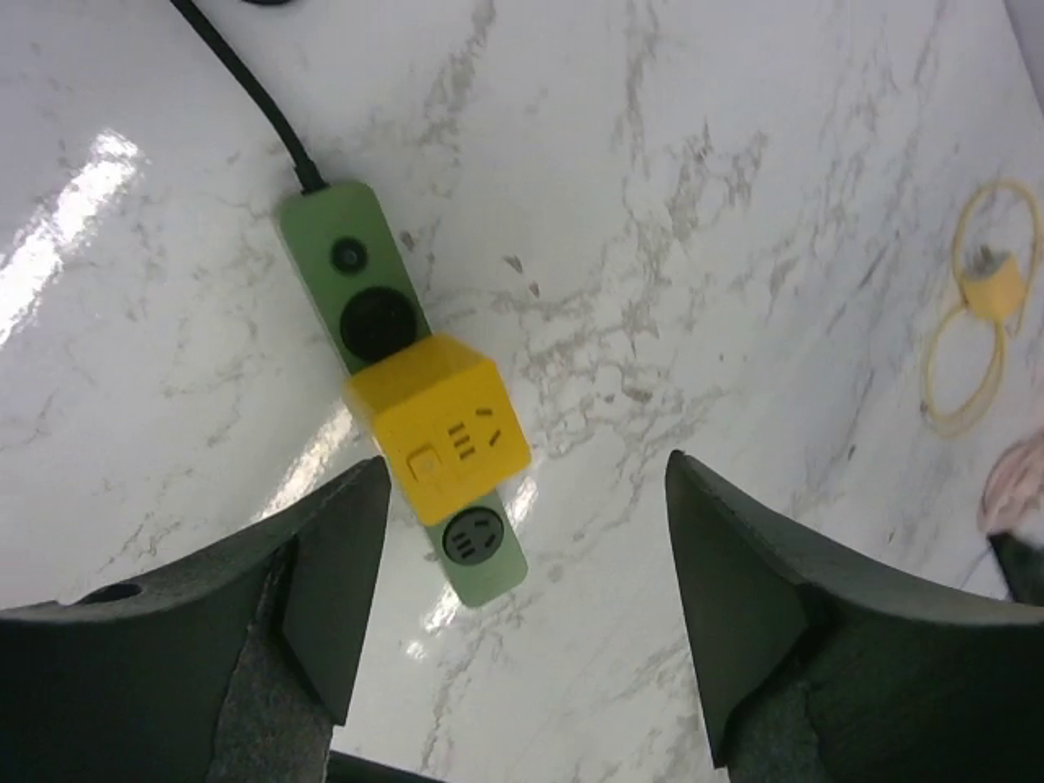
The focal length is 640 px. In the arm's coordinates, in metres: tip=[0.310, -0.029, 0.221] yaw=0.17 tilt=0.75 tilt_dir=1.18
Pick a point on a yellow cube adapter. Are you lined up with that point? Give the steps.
Yellow cube adapter: pixel (433, 403)
Where the gripper would land if it went straight down: (362, 345)
Error right in the image: about 0.017 m
Error up in the image: about -0.016 m
Image right, in the arm's axes = (cos(yaw), sin(yaw)) = (cos(0.17), sin(0.17)) = (0.986, 0.169)
Image up, in the arm's axes = (-sin(yaw), cos(yaw)) = (-0.169, 0.986)
Move = error right * image right + error up * image up = 0.017 * (0.986, 0.169) + (-0.016) * (-0.169, 0.986) = (0.019, -0.013) m
New position = tip + move = (0.310, -0.029) + (0.019, -0.013) = (0.329, -0.042) m
Distance to move = sqrt(0.019^2 + (-0.013)^2) = 0.023 m
Lined up (within 0.02 m)? 0.023 >= 0.02, so no
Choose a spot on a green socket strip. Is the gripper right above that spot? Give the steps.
Green socket strip: pixel (335, 232)
Where the gripper would land if it went straight down: (362, 345)
Error right in the image: about -0.007 m
Error up in the image: about 0.052 m
Image right, in the arm's axes = (cos(yaw), sin(yaw)) = (cos(0.17), sin(0.17)) = (0.986, 0.169)
Image up, in the arm's axes = (-sin(yaw), cos(yaw)) = (-0.169, 0.986)
Move = error right * image right + error up * image up = -0.007 * (0.986, 0.169) + 0.052 * (-0.169, 0.986) = (-0.016, 0.050) m
New position = tip + move = (0.310, -0.029) + (-0.016, 0.050) = (0.294, 0.021) m
Distance to move = sqrt((-0.016)^2 + 0.050^2) = 0.052 m
Lined up (within 0.02 m)? 0.052 >= 0.02, so no
